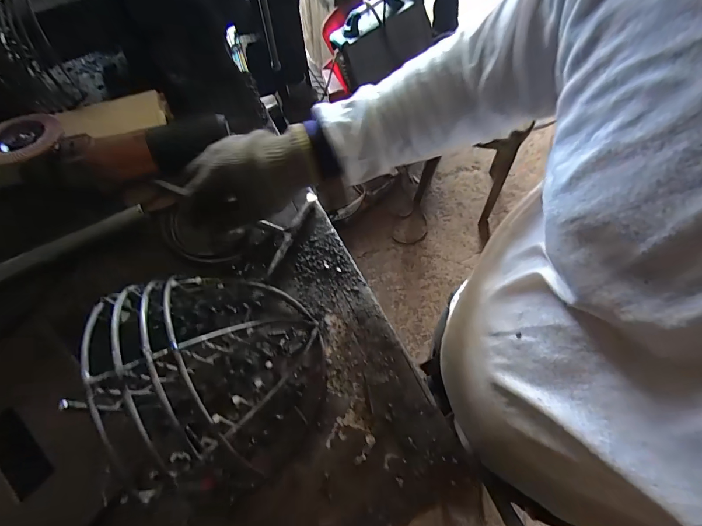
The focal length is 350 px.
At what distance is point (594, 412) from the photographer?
0.724 ft

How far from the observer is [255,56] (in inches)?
52.82

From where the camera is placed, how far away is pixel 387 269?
1.404 meters

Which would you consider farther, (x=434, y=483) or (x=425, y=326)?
(x=425, y=326)

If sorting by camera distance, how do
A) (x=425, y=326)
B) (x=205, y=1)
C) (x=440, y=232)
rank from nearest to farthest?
1. (x=205, y=1)
2. (x=425, y=326)
3. (x=440, y=232)

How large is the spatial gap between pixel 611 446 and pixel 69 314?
0.529m

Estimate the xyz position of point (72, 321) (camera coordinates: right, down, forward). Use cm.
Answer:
(-32.4, 6.8, 41.1)

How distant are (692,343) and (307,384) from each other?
1.001 ft

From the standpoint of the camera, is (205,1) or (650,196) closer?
(650,196)

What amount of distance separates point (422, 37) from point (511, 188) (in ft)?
2.466

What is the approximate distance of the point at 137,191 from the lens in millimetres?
497

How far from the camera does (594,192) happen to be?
0.190 meters

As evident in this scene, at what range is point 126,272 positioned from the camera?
0.438 m

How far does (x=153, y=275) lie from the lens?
0.443 metres

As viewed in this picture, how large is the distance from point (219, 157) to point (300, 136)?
0.083 metres

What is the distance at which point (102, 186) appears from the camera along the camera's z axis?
476 millimetres

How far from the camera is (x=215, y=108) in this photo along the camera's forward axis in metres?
0.580

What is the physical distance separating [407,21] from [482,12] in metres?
1.134

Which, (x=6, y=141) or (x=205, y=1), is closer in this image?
(x=6, y=141)

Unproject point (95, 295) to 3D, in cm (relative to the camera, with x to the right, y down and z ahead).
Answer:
(-30.8, 4.0, 42.7)

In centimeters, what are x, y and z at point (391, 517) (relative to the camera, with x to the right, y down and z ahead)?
(3.6, 22.5, 31.1)

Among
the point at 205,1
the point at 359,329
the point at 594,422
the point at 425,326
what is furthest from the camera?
the point at 425,326

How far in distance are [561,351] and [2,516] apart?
1.634 feet
